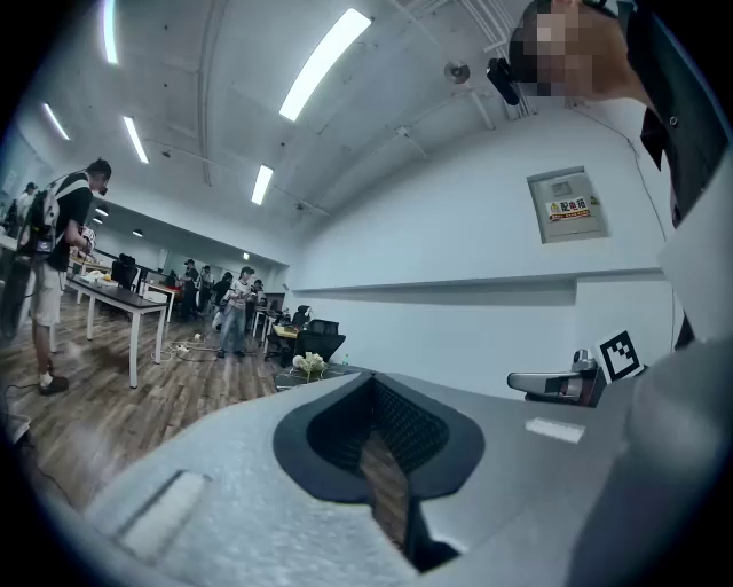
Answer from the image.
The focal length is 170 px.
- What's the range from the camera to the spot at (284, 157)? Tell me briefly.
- Roughly 2.28 metres from the viewpoint.
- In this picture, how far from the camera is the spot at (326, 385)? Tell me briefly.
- About 0.09 metres.
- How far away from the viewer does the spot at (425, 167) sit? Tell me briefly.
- Maybe 1.69 metres.
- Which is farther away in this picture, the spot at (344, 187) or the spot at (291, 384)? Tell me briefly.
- The more distant is the spot at (344, 187).
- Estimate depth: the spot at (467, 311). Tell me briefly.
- The spot at (467, 311) sits about 1.20 metres away.
